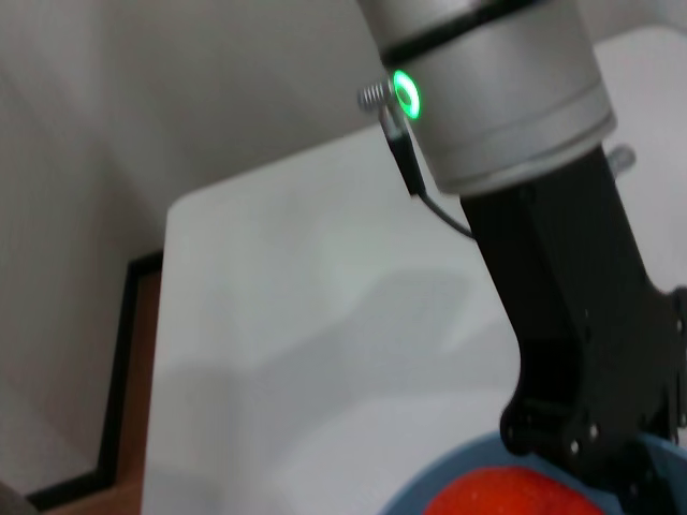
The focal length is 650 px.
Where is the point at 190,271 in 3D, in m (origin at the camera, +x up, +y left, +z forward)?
(-0.012, 0.144, 0.584)

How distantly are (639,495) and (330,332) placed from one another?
25.5 cm

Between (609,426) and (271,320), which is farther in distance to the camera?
(271,320)

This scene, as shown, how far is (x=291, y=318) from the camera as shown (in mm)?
495

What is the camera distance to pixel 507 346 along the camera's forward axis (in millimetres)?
412

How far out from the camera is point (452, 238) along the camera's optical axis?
0.509 metres

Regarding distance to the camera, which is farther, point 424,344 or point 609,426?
point 424,344

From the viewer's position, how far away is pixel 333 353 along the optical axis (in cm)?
45.3

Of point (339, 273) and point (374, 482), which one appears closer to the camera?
point (374, 482)

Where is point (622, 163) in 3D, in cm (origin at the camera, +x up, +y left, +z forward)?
(7.4, -20.9, 50.5)

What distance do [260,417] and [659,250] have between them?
0.285 meters

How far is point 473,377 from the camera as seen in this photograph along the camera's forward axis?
1.313ft

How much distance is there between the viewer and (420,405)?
0.397m

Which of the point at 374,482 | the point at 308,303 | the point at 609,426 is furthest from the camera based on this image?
the point at 308,303

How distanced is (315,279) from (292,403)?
0.402ft

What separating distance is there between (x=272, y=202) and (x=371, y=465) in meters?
0.325

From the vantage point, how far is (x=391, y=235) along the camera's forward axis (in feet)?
1.761

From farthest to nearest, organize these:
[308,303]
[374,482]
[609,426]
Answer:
1. [308,303]
2. [374,482]
3. [609,426]

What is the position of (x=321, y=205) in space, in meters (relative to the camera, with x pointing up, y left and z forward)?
(0.050, 0.027, 0.603)

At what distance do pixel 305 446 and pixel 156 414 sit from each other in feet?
0.417

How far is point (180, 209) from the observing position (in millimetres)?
675

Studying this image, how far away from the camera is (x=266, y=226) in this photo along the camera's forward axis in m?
0.604

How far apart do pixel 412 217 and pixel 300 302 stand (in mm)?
121
